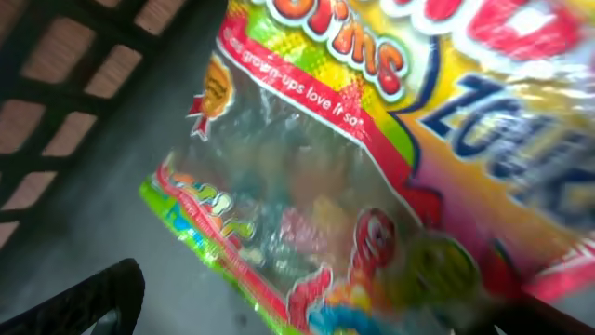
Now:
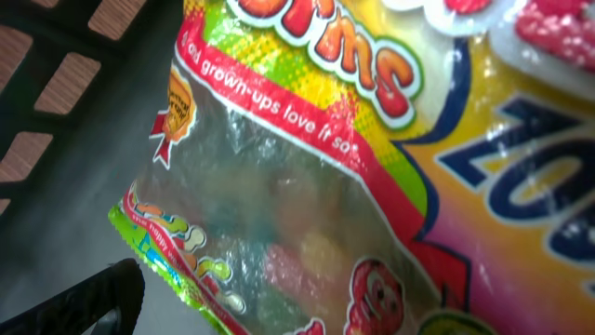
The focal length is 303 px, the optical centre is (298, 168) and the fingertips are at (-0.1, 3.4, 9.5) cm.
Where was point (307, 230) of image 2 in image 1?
[319, 192]
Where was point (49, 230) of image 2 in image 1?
[86, 204]
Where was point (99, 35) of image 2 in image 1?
[143, 31]
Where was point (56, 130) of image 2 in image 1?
[99, 112]
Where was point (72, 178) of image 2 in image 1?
[109, 157]
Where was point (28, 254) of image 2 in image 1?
[65, 223]
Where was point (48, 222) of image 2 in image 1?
[86, 197]
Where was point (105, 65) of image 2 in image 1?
[145, 57]
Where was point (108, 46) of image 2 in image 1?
[147, 42]
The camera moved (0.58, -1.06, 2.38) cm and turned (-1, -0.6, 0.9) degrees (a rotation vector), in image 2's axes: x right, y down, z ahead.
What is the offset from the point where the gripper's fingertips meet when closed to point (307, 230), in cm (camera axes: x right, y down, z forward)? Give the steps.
Match in image 1: (319, 192)
Lens distortion: small
Corrected for the turn = (319, 192) rotated by (1, 0.6, -0.9) degrees = (322, 186)
Disparity in y = 186 - 230 = -44 px
Pixels from centre = 186 - 168 = 18 px
Depth = (focal length · move down - pixels from centre · move ahead) / disparity = (303 · (-1.06) - 18 · 2.38) / (-44) = (-321.18 - 42.84) / (-44) = -364.02 / (-44) = 8.3 cm
Right of the camera = (x - centre x) · depth / focal length = (307 - 298) · 8.3 / 303 = 0.2 cm
Down from the camera = (y - centre y) · depth / focal length = (230 - 168) · 8.3 / 303 = 1.7 cm
Offset = (right, down, depth) - fingertips = (0.2, 1.7, 8.3) - (-0.1, 3.4, 9.5) = (0.3, -1.7, -1.2) cm
Would the fingertips close on that exact spot? no
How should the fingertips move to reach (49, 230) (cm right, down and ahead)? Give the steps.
Match in image 1: (86, 204)
Lens distortion: small
Corrected for the turn = (86, 204) rotated by (1, 0.6, -0.9) degrees = (92, 202)
Disparity in x = 92 - 49 = 43 px
Pixels from centre = 92 - 298 = -206 px
Depth = (focal length · move right - pixels from centre · move ahead) / disparity = (303 · 0.58 - (-206) · 2.38) / 43 = (175.74 - (-490.28)) / 43 = 666.02 / 43 = 15.5 cm
Right of the camera ≈ -12.9 cm
Down from the camera ≈ 3.2 cm
Offset = (right, down, depth) - fingertips = (-12.9, 3.2, 15.5) - (-0.1, 3.4, 9.5) = (-12.8, -0.2, 6.0) cm
Would the fingertips close on that exact spot? no
